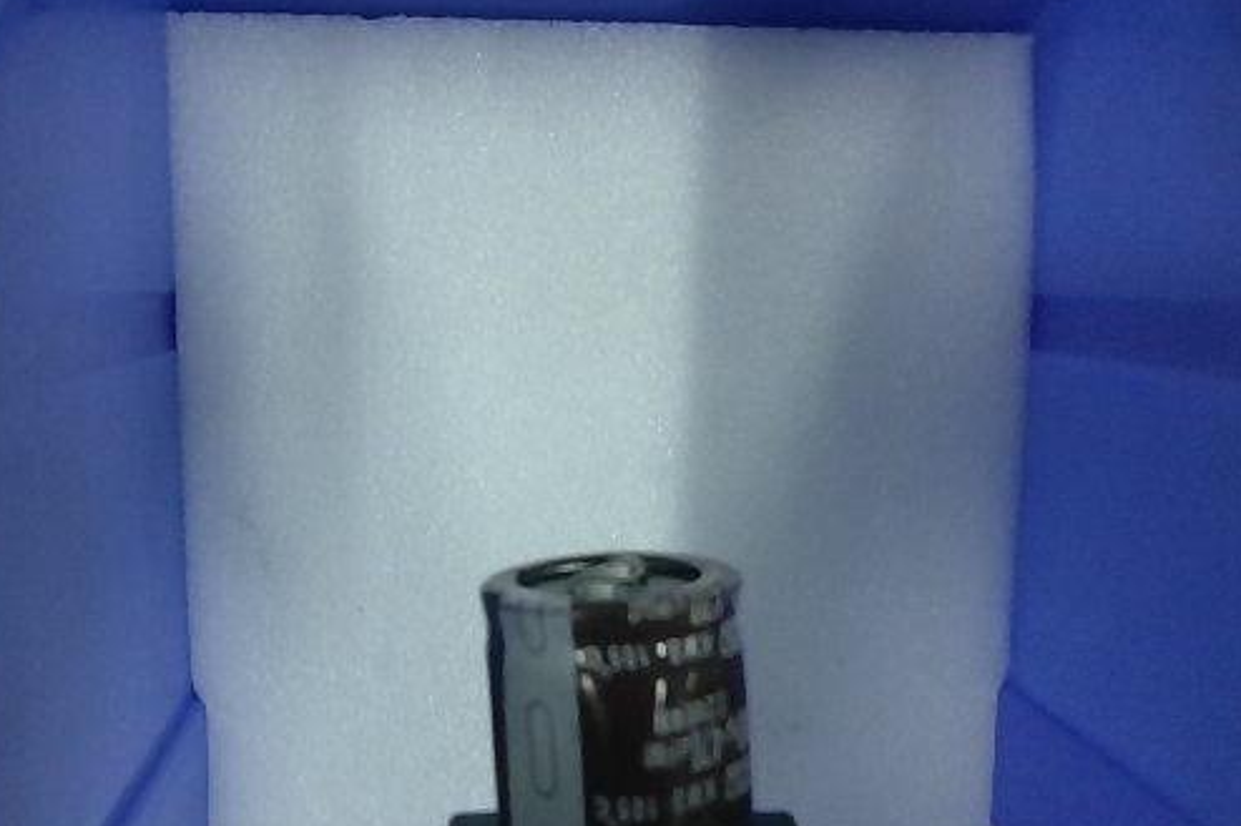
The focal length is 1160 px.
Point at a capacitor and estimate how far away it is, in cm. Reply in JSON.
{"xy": [614, 649], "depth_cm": 12.6}
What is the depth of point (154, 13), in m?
0.22
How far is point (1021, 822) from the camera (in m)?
0.26
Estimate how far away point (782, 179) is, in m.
0.25
